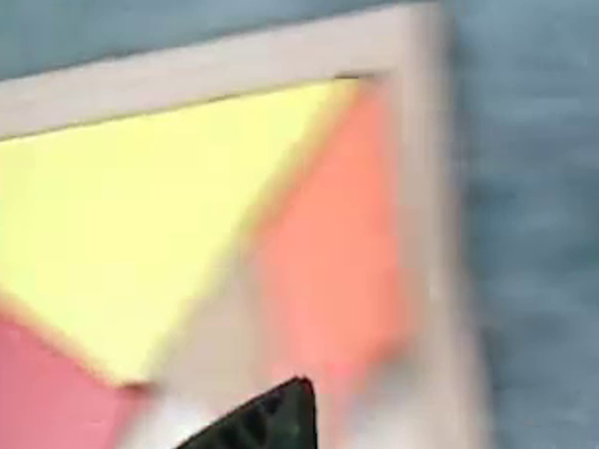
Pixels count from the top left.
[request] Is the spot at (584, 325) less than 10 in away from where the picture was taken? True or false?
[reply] True
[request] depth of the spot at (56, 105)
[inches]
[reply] Approximately 7 in
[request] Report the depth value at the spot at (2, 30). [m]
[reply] Approximately 0.19 m
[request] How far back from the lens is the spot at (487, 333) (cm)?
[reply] Approximately 17 cm
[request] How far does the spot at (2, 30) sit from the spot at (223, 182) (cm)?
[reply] Approximately 5 cm
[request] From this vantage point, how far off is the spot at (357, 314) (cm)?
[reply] Approximately 17 cm
